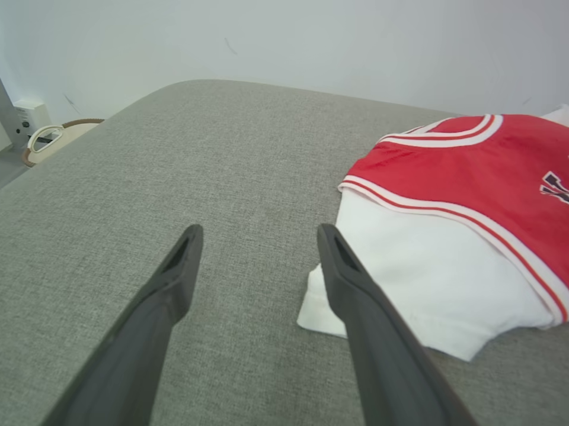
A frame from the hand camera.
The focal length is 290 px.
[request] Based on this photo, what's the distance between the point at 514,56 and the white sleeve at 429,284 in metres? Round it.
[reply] Just about 0.56 metres.
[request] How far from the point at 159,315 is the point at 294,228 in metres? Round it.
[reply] Approximately 0.13 metres.
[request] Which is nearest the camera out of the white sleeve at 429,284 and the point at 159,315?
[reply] The closer one is the point at 159,315.
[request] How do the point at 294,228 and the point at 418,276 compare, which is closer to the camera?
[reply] The point at 418,276 is closer.
